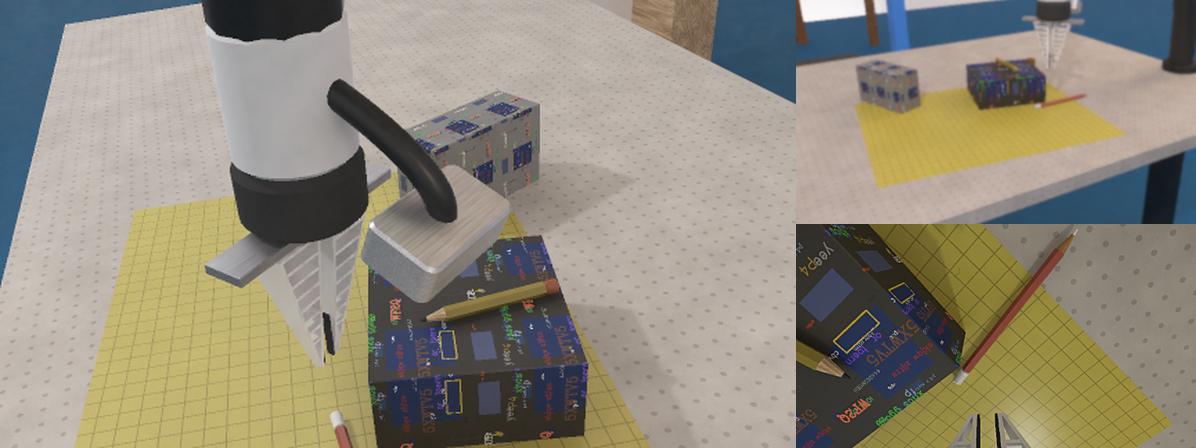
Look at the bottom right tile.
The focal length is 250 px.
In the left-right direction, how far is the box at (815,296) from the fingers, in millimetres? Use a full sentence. The side-to-side move that centers the gripper on the box at (815,296) is 86 millimetres to the left.
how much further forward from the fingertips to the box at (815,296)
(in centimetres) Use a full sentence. Along the tool axis, the box at (815,296) sits beyond the tool tip by 2.2 centimetres.
